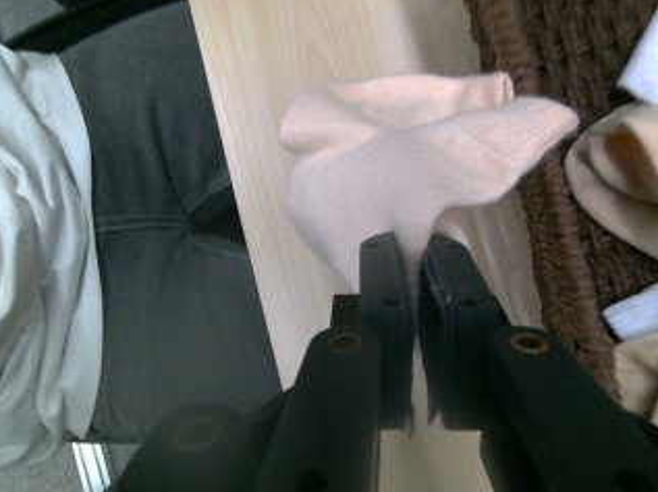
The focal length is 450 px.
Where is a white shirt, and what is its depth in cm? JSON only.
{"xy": [15, 335], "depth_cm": 32.9}
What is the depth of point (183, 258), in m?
0.40
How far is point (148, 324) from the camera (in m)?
0.38
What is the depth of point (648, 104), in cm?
21.3
